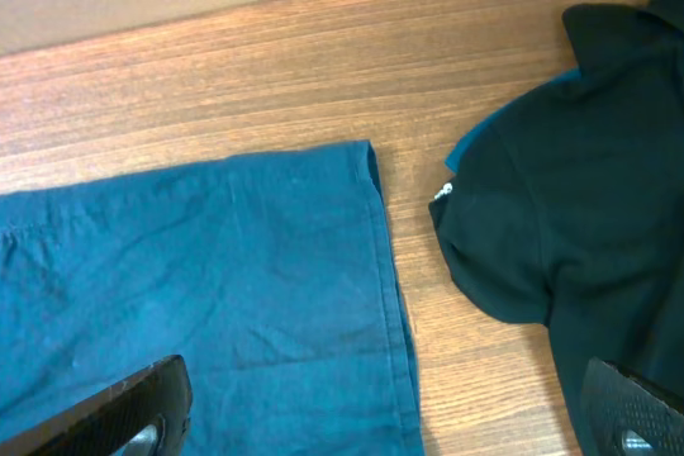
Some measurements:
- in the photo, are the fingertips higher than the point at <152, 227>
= no
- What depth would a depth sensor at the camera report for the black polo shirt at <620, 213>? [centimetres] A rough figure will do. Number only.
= 30
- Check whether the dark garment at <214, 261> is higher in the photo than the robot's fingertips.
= yes
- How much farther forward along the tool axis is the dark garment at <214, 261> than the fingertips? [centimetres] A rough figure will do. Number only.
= 20
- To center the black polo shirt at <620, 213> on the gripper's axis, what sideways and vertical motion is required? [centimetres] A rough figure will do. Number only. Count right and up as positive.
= (17, -5)
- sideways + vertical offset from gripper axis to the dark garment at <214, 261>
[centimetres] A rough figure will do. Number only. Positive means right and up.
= (-14, -8)
